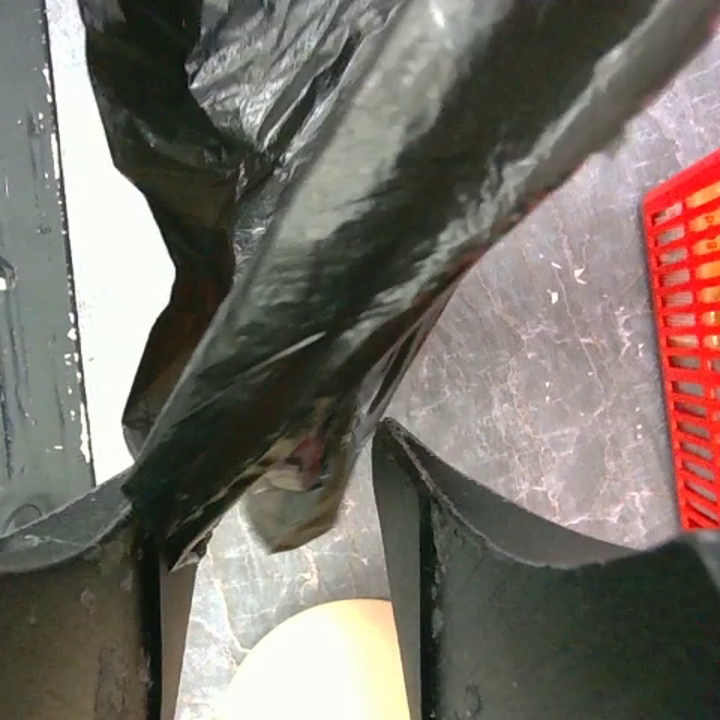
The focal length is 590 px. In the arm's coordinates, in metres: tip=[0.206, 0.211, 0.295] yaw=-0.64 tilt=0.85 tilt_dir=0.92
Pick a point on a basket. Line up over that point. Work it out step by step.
Basket: at (711, 221)
Where the gripper would land: (289, 431)
Offset right in the picture ~ 0.253 m
Offset up in the picture ~ 0.092 m
Picture right, in the arm's axes = (cos(yaw), sin(yaw)) = (cos(-0.64), sin(-0.64)) = (0.802, -0.597)
Picture up, in the arm's axes = (-sin(yaw), cos(yaw)) = (0.597, 0.802)
Move = offset right * picture right + offset up * picture up = 0.253 * (0.802, -0.597) + 0.092 * (0.597, 0.802) = (0.258, -0.077) m
New position = tip + move = (0.206, 0.211) + (0.258, -0.077) = (0.464, 0.134) m
Distance to move = sqrt(0.258**2 + (-0.077)**2) = 0.269 m
Lined up before the move (within 0.02 m)? 0.269 >= 0.02, so no
